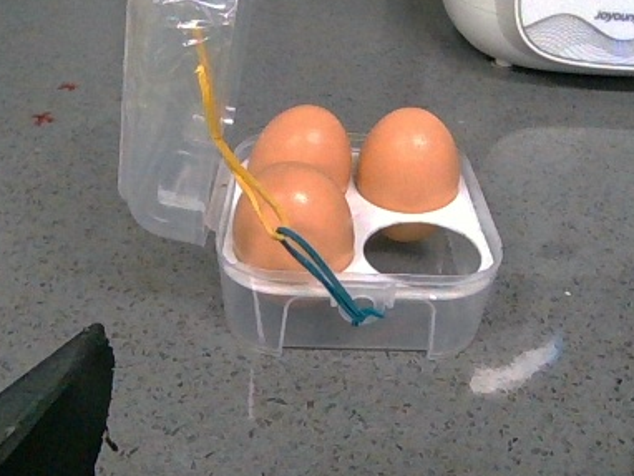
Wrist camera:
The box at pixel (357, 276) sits 8.7 inches from the camera.
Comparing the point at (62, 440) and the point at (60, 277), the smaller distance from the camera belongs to the point at (62, 440).
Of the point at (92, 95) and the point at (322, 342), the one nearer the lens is the point at (322, 342).
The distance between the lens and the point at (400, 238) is 10.3 inches.
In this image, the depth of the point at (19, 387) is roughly 3.3 inches.
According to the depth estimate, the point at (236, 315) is 9.3 inches from the camera.
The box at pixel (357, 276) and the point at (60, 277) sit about 4.9 inches from each other.
